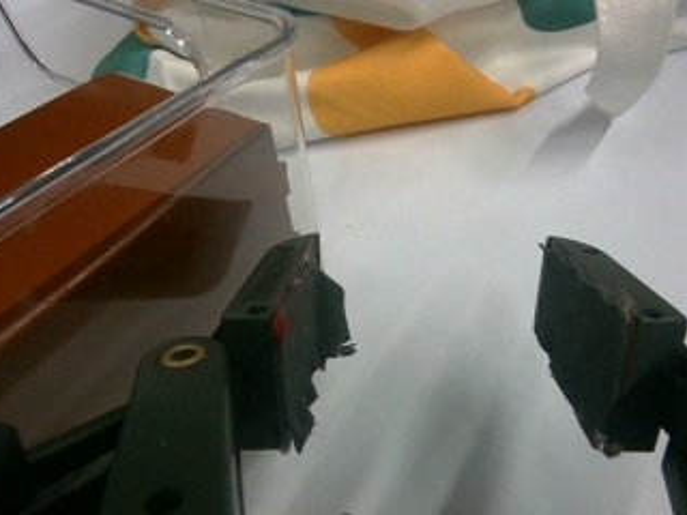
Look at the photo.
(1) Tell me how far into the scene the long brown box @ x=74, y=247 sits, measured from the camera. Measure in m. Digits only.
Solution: 0.079
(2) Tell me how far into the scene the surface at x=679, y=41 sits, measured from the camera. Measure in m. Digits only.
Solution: 0.228
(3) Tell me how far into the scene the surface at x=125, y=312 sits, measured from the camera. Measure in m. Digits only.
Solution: 0.085
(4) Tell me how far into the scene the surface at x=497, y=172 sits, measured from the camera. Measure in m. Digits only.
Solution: 0.175
